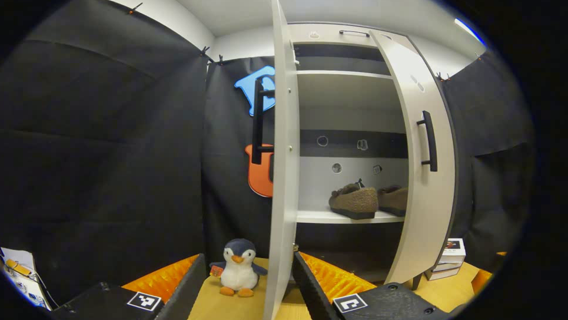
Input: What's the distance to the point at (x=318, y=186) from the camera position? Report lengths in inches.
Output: Approximately 27.9 in.
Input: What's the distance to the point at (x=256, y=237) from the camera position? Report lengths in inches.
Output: Approximately 31.6 in.
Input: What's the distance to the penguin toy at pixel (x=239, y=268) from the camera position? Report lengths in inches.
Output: Approximately 18.4 in.
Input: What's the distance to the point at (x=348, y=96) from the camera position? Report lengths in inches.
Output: Approximately 24.8 in.
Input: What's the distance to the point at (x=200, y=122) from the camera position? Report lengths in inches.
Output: Approximately 32.8 in.
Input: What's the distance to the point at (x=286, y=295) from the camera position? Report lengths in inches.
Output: Approximately 16.7 in.
